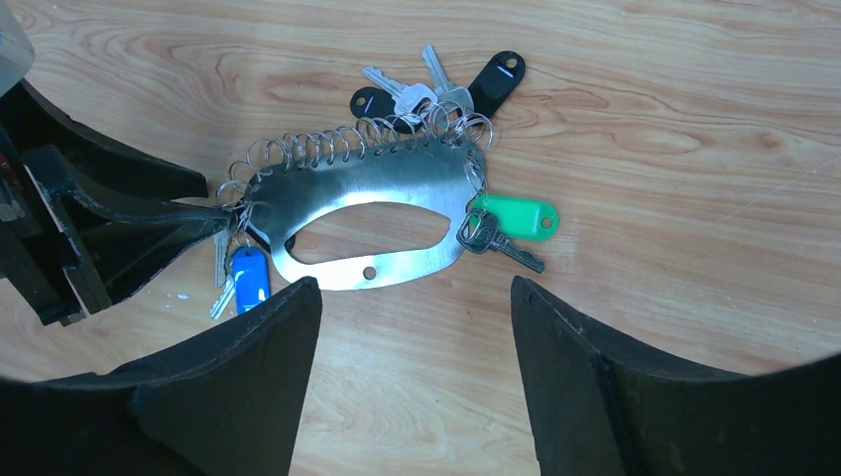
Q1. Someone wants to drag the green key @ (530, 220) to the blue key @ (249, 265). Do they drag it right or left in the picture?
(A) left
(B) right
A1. (A)

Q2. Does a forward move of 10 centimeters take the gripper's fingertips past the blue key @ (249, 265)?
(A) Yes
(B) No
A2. (A)

